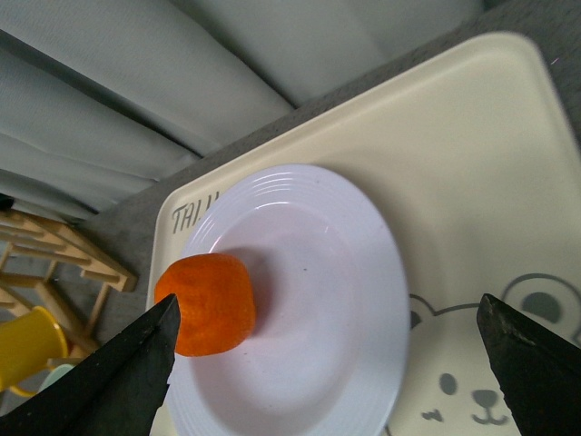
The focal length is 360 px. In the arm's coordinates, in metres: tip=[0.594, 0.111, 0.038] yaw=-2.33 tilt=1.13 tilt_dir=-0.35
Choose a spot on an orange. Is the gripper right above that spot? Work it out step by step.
Orange: pixel (211, 285)
Spot straight below the gripper: (464, 350)
Error right in the picture ≈ -0.138 m
Error up in the picture ≈ 0.044 m
Picture right, in the arm's axes = (cos(yaw), sin(yaw)) = (cos(-2.33), sin(-2.33)) = (-0.688, -0.725)
Picture up, in the arm's axes = (-sin(yaw), cos(yaw)) = (0.725, -0.688)
Move = error right * picture right + error up * picture up = -0.138 * (-0.688, -0.725) + 0.044 * (0.725, -0.688) = (0.127, 0.070) m
New position = tip + move = (0.594, 0.111) + (0.127, 0.070) = (0.721, 0.181) m
Distance to move = sqrt(0.127^2 + 0.070^2) = 0.145 m
Lined up (within 0.02 m)? 0.145 >= 0.02, so no
